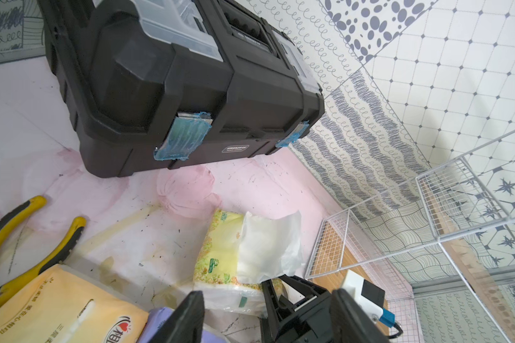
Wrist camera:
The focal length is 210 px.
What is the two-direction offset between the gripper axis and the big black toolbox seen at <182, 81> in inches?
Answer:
left 3.0 in, up 3.1 in
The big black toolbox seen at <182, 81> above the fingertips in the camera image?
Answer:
yes
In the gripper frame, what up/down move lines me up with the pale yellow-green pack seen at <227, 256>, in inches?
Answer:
down 3.5 in
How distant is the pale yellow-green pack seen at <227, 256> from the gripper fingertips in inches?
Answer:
6.0 in
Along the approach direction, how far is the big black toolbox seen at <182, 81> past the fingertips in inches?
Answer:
5.6 in
